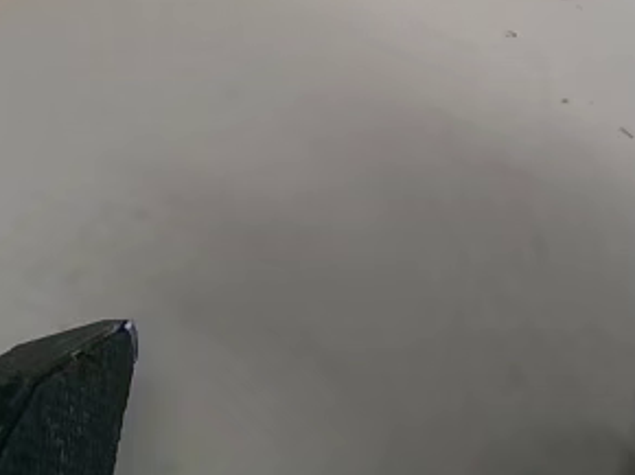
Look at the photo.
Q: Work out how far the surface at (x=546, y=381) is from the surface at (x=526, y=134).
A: That's roughly 1.9 inches.
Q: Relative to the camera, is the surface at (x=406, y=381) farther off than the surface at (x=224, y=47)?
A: No
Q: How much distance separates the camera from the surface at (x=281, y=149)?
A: Depth: 5.1 inches.
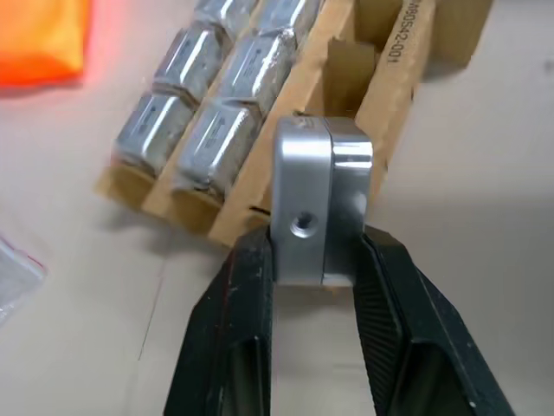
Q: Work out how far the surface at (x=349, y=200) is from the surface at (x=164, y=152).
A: That's roughly 4.9 inches.
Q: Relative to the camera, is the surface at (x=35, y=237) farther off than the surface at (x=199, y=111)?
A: Yes
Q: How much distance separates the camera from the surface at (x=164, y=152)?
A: Depth: 7.0 inches.
